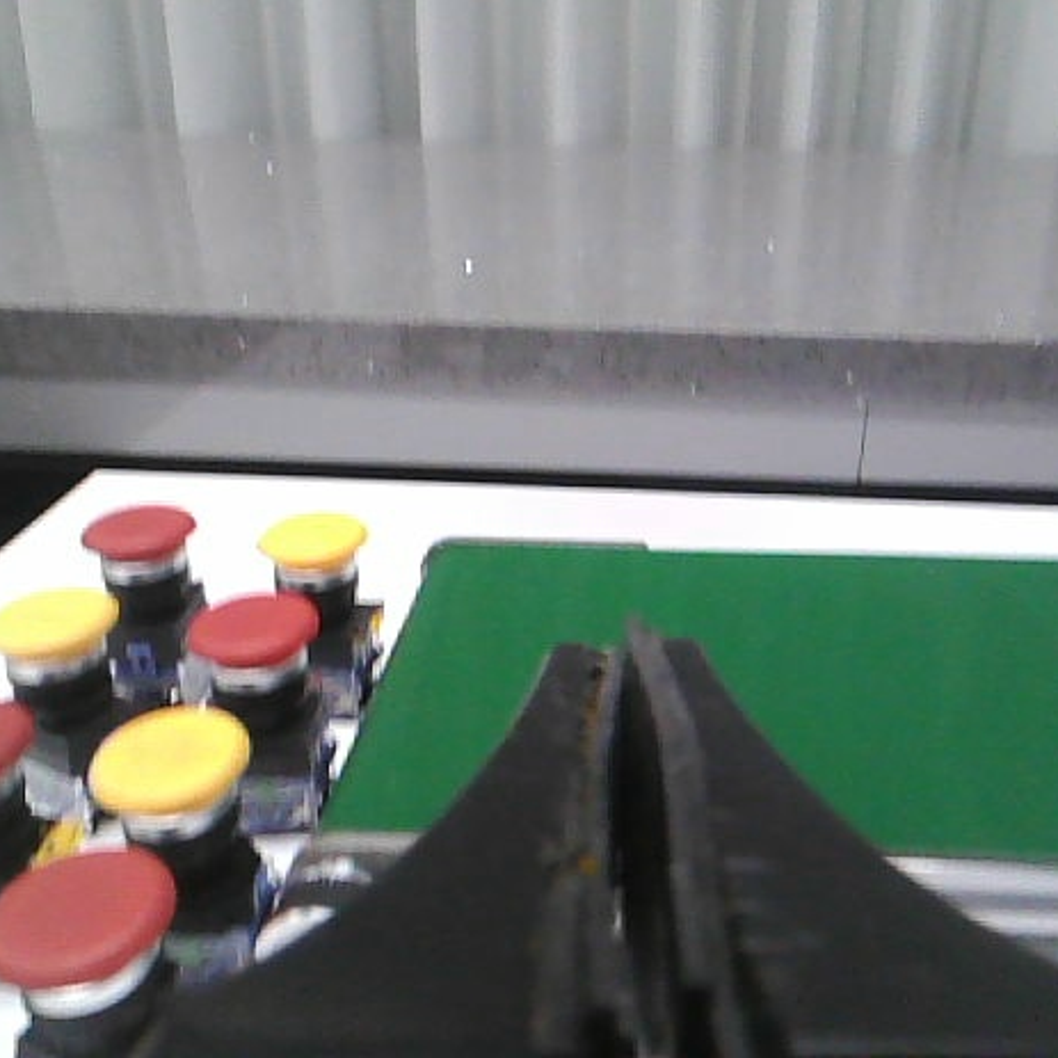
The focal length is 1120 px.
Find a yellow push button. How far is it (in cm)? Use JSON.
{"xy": [170, 762], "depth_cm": 29.0}
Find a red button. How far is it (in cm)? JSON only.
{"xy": [83, 915], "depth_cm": 24.4}
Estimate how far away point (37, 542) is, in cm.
53.8
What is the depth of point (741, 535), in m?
0.556
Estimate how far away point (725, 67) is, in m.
1.100
